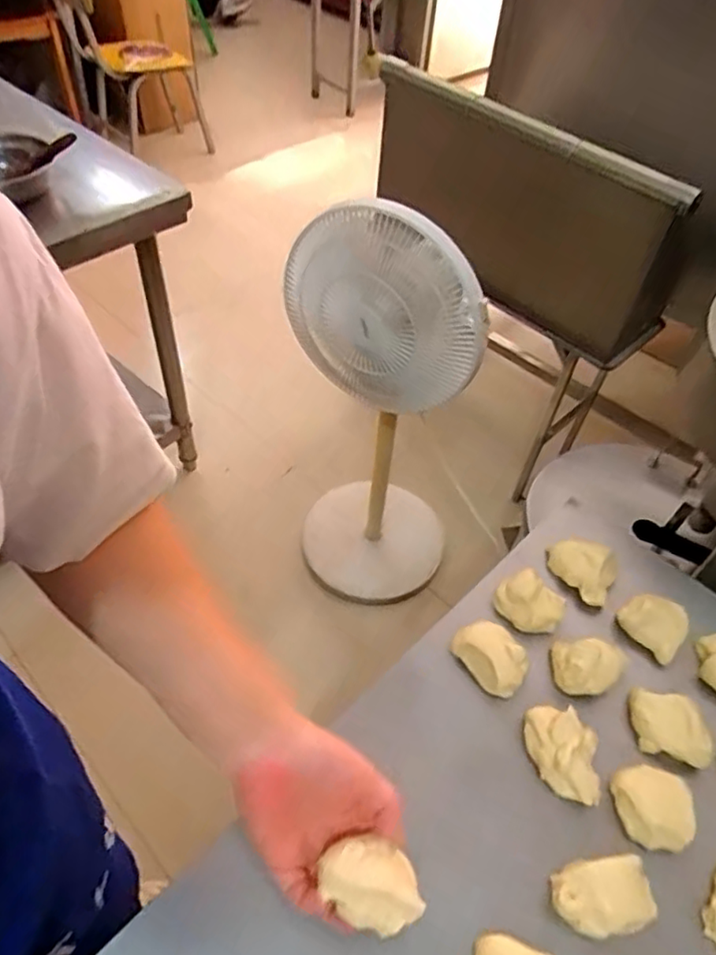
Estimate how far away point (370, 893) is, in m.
0.395
